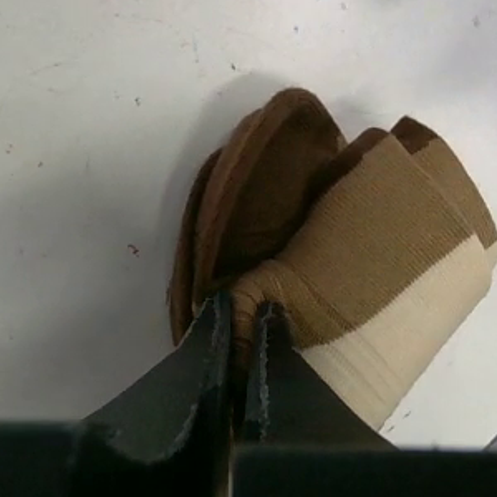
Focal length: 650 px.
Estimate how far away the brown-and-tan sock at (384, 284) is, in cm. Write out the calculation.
True size: about 4.6 cm
Opposite edges: (305, 221), (450, 337)
Apparent size = sqrt((450 - 305)^2 + (337 - 221)^2) = 186 px
Depth = focal length * true size / apparent size = 650 * 4.6 / 186 = 16.1 cm
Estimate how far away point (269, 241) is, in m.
0.159
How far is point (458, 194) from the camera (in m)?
0.160
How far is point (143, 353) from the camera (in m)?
0.159
